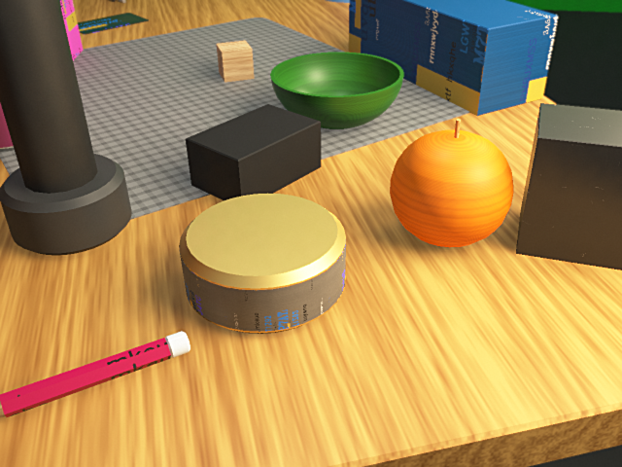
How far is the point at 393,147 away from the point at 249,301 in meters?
0.230

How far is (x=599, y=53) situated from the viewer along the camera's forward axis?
9.296ft

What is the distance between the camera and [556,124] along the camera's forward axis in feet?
1.119

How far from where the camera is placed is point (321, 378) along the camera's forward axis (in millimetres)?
289

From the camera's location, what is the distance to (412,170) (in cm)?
34.6

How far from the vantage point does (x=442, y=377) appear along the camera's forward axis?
28.8cm

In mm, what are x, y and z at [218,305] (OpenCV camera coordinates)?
(-44, 34, 307)

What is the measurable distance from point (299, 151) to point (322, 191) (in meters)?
0.031

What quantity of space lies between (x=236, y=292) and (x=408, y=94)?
13.29 inches

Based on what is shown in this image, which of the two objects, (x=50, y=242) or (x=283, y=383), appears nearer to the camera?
(x=283, y=383)

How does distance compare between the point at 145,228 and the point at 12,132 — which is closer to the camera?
the point at 12,132

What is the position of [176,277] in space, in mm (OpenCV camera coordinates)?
(-74, 24, 355)

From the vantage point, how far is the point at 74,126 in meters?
0.354

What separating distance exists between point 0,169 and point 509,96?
40.5cm

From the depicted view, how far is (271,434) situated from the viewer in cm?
26.4

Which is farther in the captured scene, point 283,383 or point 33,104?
point 33,104

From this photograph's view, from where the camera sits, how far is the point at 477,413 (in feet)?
0.890
